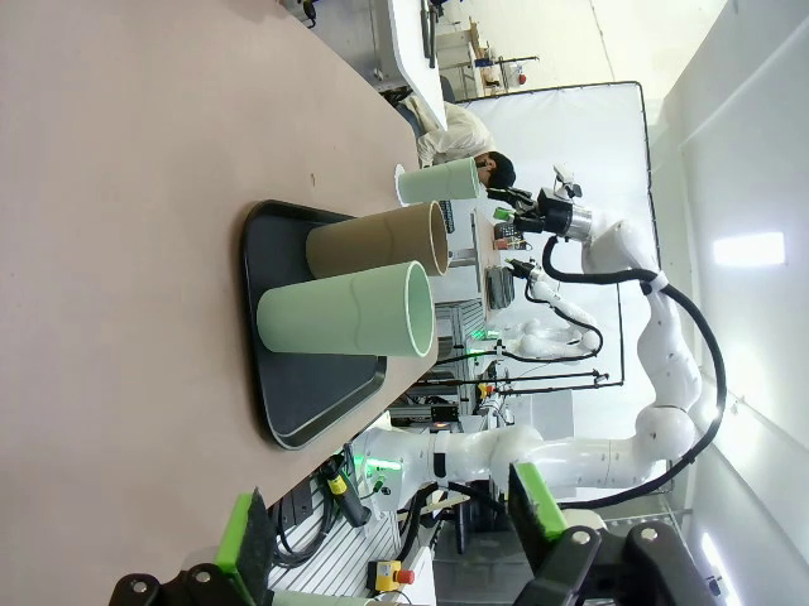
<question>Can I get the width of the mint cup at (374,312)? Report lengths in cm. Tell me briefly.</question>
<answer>About 7.1 cm across.</answer>
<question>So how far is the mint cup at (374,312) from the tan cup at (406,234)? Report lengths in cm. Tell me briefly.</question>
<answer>About 13.4 cm.</answer>
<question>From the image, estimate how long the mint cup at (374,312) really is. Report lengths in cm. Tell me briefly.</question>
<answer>17.3 cm end to end.</answer>
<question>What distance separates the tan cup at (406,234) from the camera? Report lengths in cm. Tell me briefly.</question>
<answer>48.5 cm, roughly.</answer>
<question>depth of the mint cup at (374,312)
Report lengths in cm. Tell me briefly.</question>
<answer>Estimated at 38.4 cm.</answer>
